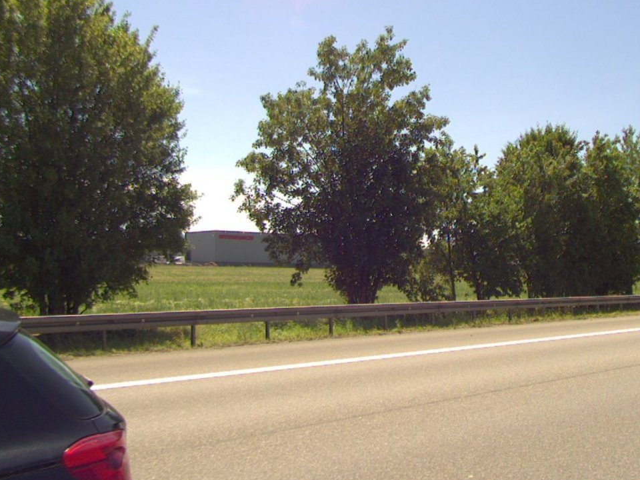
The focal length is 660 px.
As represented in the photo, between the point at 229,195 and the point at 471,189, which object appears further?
the point at 471,189

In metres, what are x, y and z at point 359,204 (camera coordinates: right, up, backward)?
(1.38, 1.18, -23.15)

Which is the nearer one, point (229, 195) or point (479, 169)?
point (229, 195)

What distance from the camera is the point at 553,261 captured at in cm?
2996

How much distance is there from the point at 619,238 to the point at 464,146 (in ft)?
36.8

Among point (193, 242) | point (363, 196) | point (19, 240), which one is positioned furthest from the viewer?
point (363, 196)

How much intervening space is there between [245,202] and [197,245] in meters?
4.67

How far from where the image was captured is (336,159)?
23.7 meters

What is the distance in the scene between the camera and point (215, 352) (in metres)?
12.4

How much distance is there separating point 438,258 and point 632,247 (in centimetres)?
1255

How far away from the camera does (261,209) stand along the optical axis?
77.6 ft

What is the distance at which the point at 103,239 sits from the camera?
17.7 meters

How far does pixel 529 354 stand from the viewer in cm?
1212

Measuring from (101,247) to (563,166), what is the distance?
21139 mm

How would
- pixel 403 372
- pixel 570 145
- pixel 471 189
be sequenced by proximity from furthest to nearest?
pixel 570 145 > pixel 471 189 > pixel 403 372

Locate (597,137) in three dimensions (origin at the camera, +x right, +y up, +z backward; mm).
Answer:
(14203, 5048, -33887)

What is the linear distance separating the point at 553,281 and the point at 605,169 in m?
7.07

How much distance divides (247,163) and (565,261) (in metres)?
16.8

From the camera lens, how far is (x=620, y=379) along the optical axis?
913 centimetres

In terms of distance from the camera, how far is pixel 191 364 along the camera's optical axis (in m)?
10.7

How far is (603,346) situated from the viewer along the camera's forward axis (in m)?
13.4

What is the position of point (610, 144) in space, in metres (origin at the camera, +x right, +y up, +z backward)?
(14.70, 4.63, -33.45)

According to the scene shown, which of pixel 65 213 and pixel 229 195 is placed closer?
pixel 65 213
